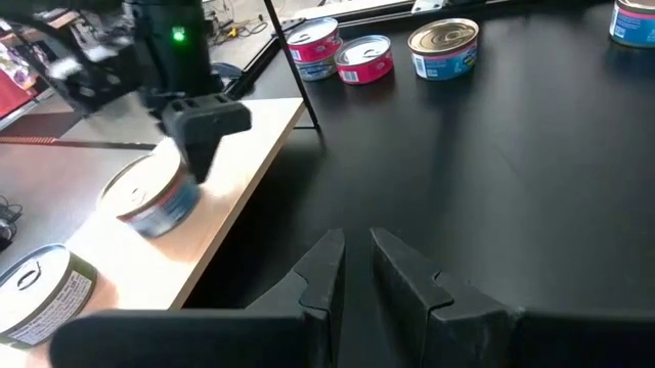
Which way and how far, horizontally and vertically, to line the fingers up with the tin at <442, 42>?
13.5 centimeters to the right and 8.7 centimeters up, roughly.
Gripper pointing at the red-pink label at <355, 75> with under 4 centimeters of offset from its axis? Return a boolean.
False
How far are the pincers' tips from the thin black bar at <312, 116>?
About 35.2 centimeters from the thin black bar at <312, 116>.
What forward distance along the gripper's axis separates the fingertips from the tin at <442, 42>?
That'd be 37.1 centimeters.
what is distance of the red-pink label at <355, 75> to the camera
That's 48.9 centimeters.
